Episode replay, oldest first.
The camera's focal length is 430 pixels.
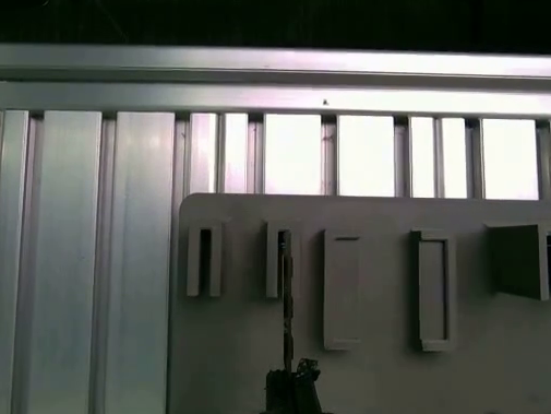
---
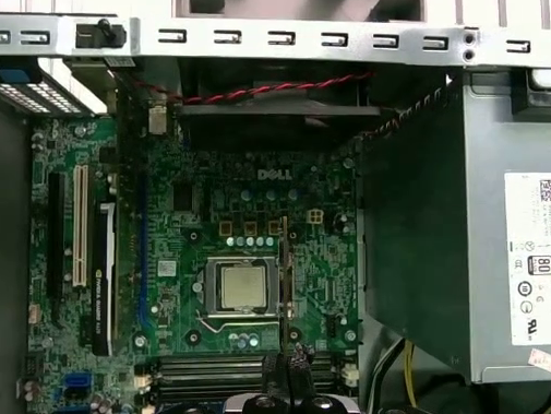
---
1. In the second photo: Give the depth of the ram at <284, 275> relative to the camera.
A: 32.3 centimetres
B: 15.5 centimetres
A
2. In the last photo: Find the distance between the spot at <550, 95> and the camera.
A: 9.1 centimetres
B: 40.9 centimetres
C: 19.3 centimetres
C
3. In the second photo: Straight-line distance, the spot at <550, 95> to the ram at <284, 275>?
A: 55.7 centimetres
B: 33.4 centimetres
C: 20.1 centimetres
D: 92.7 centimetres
C
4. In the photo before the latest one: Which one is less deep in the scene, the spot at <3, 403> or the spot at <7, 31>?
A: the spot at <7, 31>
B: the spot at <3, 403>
B
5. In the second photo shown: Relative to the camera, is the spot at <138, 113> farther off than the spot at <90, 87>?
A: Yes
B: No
A
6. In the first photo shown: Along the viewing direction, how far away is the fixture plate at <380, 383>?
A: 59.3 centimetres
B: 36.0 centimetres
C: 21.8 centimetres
C
